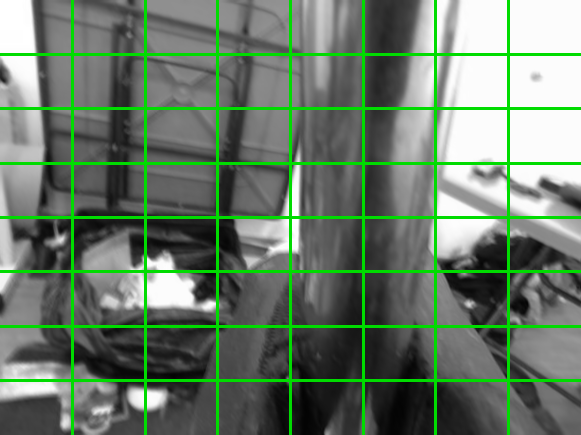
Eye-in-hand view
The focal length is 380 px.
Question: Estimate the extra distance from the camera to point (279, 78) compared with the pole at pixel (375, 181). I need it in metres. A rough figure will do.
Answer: 1.20

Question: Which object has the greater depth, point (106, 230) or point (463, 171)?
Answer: point (106, 230)

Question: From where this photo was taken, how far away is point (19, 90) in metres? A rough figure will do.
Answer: 1.20

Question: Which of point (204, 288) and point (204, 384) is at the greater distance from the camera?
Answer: point (204, 288)

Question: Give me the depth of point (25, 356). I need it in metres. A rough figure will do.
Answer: 0.96

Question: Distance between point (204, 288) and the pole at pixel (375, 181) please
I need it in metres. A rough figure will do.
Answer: 1.08

